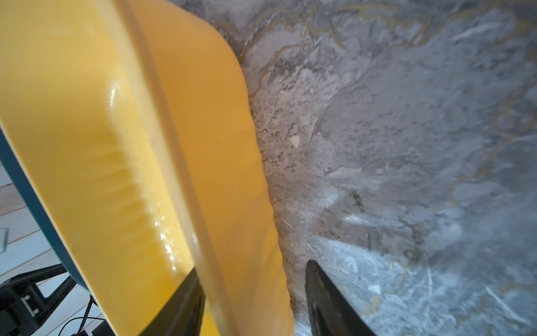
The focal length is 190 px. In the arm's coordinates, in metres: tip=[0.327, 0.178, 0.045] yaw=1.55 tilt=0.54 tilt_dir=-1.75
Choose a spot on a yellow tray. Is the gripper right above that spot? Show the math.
Yellow tray: pixel (127, 125)
Going straight down, the gripper lands at: (286, 235)
Offset right in the image ≈ -0.134 m
Offset up in the image ≈ 0.054 m
Image right, in the arm's axes = (cos(yaw), sin(yaw)) = (cos(1.55), sin(1.55)) = (0.021, 1.000)
Image up, in the arm's axes = (-sin(yaw), cos(yaw)) = (-1.000, 0.021)
Move = offset right · image right + offset up · image up = -0.134 · (0.021, 1.000) + 0.054 · (-1.000, 0.021) = (-0.057, -0.133) m
New position = tip + move = (0.327, 0.178) + (-0.057, -0.133) = (0.270, 0.045) m
Length of the move = √((-0.057)² + (-0.133)²) = 0.145 m
Lined up (within 0.02 m)? 0.145 ≥ 0.02, so no
